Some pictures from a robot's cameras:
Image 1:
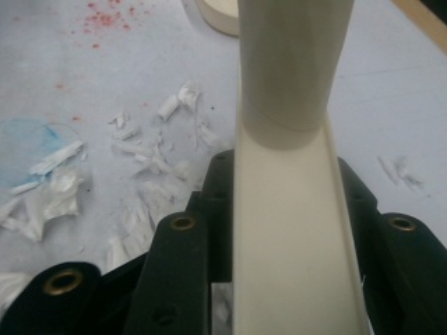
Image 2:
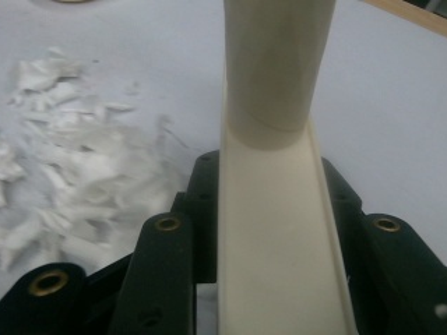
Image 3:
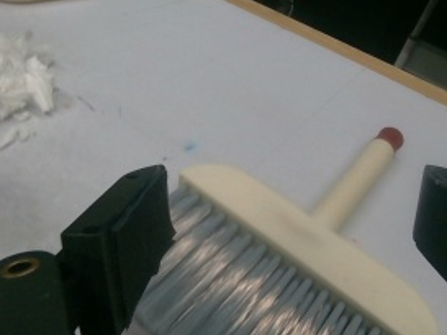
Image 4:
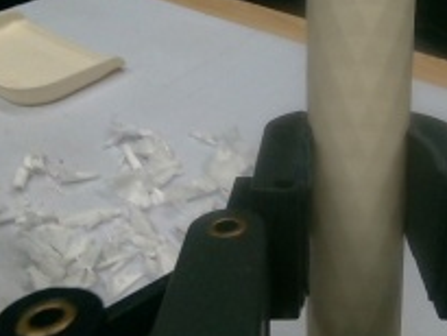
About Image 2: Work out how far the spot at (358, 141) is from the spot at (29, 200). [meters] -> 0.205 metres.
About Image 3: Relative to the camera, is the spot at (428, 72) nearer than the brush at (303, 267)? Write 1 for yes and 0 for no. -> 0
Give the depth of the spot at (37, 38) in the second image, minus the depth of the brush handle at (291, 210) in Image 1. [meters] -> 0.161 metres.
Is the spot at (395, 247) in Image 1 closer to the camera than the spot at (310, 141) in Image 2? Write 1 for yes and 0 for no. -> 1
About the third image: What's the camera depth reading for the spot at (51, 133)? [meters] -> 0.248 metres.
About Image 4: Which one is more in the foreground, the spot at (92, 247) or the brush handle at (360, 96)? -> The brush handle at (360, 96).
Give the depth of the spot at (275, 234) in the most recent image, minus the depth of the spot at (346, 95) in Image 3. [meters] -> -0.279 metres.
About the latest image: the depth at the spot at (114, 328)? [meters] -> 0.071 metres.
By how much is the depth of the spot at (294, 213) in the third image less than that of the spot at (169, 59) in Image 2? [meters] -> 0.036 metres.
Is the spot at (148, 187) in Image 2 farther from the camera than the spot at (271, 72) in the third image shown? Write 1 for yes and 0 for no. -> 0
